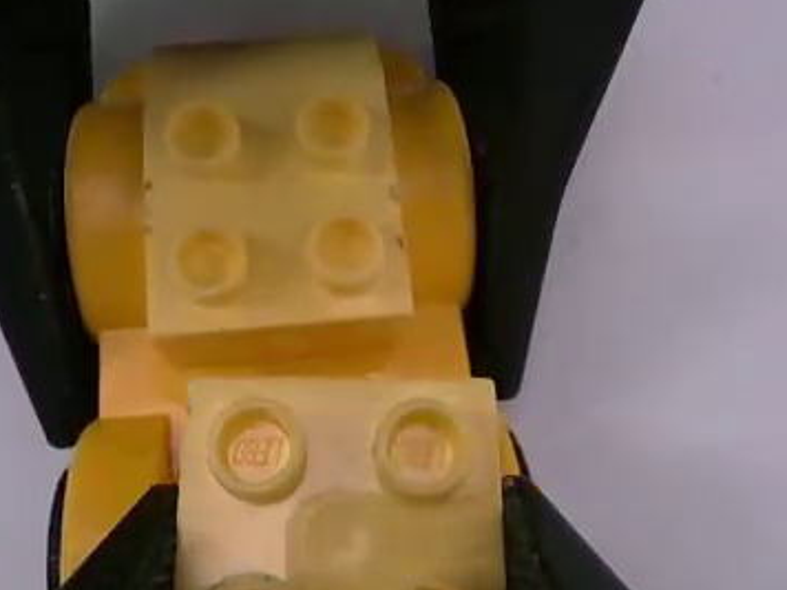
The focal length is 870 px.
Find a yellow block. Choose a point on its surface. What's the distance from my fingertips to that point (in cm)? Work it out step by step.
Where the fingertips would meet: at (338, 531), depth ~ 9.5 cm
Yellow block: at (277, 184), depth ~ 10.9 cm
Ahead = object depth - fingertip depth = 10.9 - 9.5 = 1.4 cm
Right of the fingertips ~ -0.8 cm
Down from the fingertips ~ -3.8 cm
Distance = sqrt(ahead**2 + right**2 + down**2) = sqrt(1.4**2 + (-0.8)**2 + (-3.8)**2) = 4.1 cm
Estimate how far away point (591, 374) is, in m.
0.140
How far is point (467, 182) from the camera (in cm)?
11.3
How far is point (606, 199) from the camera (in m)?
0.153
